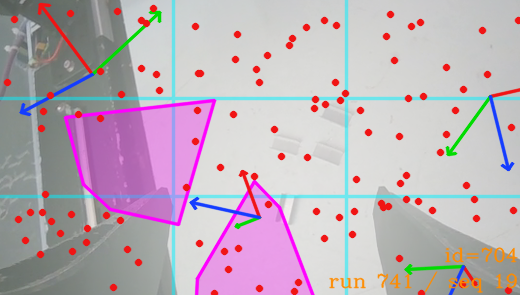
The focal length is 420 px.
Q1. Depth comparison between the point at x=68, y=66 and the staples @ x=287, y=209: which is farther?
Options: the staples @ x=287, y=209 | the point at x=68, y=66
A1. the point at x=68, y=66

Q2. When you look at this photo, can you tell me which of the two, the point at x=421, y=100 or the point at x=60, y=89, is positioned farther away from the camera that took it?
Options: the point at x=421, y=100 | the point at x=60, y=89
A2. the point at x=60, y=89

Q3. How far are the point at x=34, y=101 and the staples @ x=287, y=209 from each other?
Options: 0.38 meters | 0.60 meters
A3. 0.38 meters

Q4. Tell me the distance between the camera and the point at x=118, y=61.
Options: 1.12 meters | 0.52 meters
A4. 0.52 meters

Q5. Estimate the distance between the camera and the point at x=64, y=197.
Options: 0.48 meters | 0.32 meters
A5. 0.48 meters

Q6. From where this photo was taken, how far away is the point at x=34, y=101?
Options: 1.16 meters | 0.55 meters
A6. 0.55 meters

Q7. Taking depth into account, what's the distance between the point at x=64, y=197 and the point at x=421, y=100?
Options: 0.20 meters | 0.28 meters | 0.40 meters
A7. 0.40 meters

